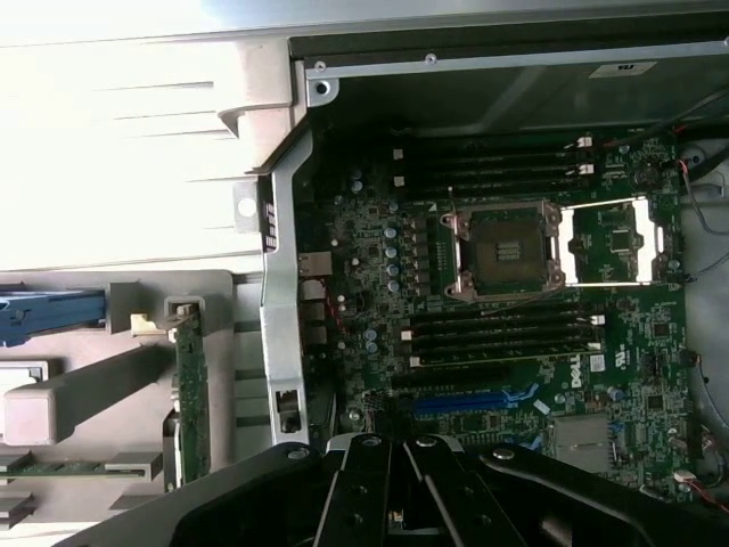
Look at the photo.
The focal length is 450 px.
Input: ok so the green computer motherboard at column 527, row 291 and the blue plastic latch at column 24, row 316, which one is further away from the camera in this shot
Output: green computer motherboard
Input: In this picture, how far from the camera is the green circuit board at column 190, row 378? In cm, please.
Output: 30.7
